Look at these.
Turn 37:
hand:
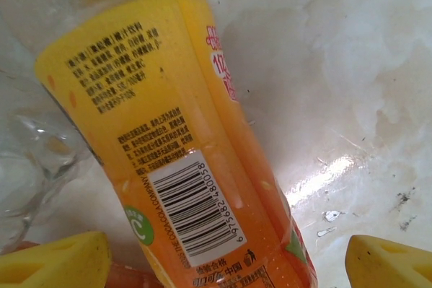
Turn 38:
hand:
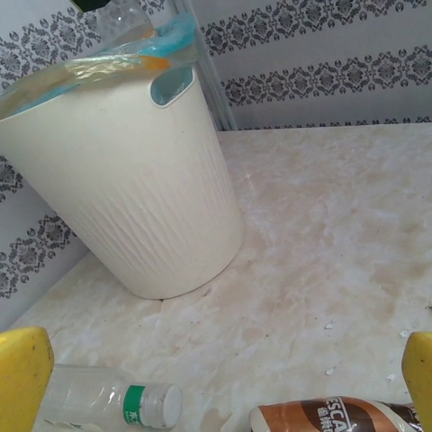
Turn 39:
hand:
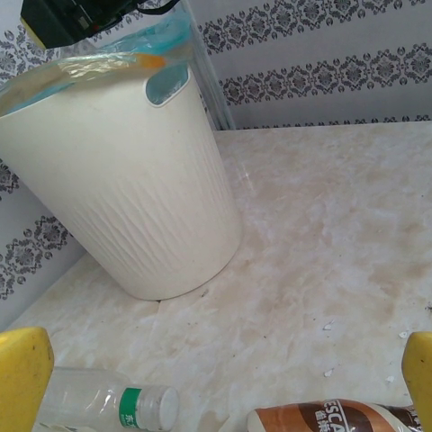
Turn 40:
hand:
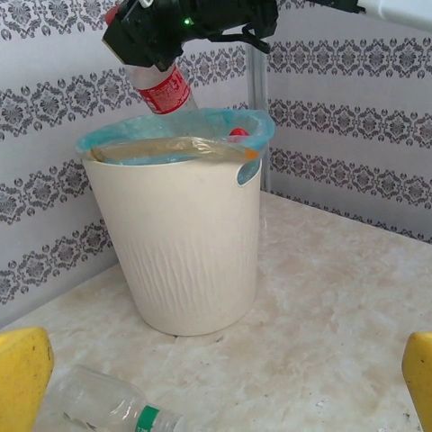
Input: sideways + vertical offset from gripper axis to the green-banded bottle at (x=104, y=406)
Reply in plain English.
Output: Move 148 mm left and 322 mm down.
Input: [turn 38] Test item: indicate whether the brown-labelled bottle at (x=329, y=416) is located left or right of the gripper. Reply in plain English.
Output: Right, I think.
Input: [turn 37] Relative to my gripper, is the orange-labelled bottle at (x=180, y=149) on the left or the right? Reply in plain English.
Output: Left!
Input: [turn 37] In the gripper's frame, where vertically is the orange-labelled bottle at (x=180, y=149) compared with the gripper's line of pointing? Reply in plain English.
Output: Estimate: 35 mm up.
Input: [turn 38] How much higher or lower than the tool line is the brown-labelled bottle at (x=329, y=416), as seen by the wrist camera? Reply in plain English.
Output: 173 mm down in the tool frame.
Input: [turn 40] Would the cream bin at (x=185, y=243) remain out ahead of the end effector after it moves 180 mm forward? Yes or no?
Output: yes
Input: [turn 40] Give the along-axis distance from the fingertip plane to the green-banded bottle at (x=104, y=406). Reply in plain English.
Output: 214 mm more.
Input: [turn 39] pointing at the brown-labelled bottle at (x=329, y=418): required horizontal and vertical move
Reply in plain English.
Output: Slide 75 mm right and 170 mm down.
